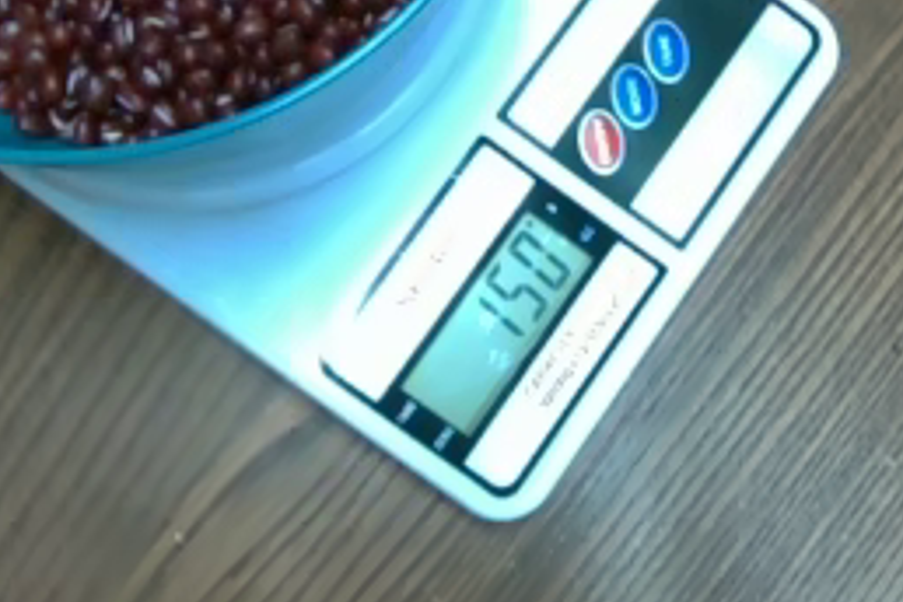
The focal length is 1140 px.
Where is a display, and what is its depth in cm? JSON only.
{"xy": [495, 327], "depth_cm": 26.9}
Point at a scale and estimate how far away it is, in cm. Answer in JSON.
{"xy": [439, 239], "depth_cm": 26.9}
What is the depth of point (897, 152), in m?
0.299
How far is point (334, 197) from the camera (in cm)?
26.8
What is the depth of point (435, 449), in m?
0.264
